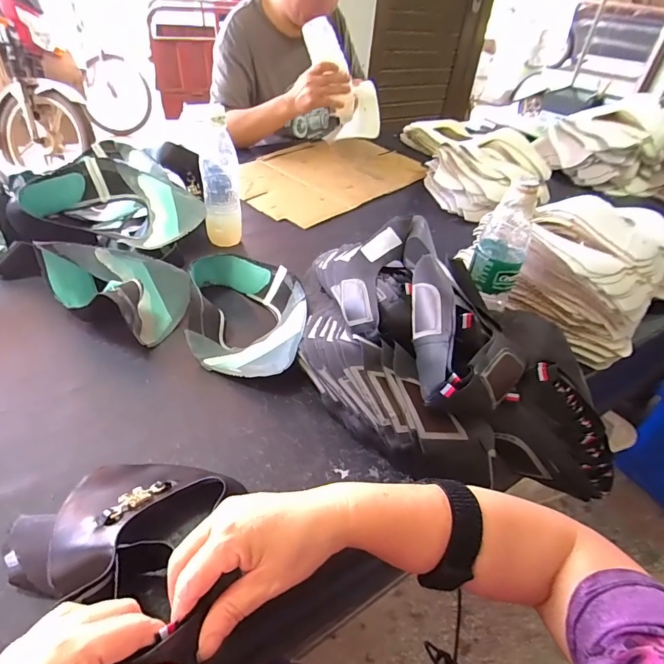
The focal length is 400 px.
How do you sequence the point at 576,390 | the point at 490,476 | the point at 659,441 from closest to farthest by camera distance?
the point at 490,476 → the point at 576,390 → the point at 659,441

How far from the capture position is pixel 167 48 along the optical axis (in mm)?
2206

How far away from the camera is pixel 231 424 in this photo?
1.497ft

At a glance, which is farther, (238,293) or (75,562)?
(238,293)

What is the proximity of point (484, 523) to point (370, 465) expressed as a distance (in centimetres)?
17.6

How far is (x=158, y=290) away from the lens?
57.9 centimetres

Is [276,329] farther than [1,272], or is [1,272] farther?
[1,272]

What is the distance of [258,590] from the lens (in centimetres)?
23.0

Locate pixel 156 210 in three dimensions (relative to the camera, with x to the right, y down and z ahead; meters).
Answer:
(-0.283, -0.196, 0.652)

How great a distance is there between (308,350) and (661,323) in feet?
2.092

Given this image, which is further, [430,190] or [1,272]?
[430,190]

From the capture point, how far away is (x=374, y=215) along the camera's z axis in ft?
3.008

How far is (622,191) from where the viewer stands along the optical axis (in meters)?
1.085

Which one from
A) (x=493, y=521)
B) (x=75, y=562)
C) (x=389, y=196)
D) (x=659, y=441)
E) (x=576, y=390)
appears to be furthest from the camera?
(x=659, y=441)

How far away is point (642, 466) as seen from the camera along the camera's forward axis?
129.3 cm

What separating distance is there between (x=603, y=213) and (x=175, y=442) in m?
0.734

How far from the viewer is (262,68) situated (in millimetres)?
1108

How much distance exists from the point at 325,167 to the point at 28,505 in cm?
94.6

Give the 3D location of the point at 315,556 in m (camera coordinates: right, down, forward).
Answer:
(-0.010, 0.133, 0.241)

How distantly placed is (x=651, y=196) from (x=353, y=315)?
119.2cm

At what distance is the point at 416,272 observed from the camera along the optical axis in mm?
480

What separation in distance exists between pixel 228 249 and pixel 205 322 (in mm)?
268

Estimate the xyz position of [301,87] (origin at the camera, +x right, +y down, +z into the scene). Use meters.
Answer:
(-0.074, -0.582, 0.962)
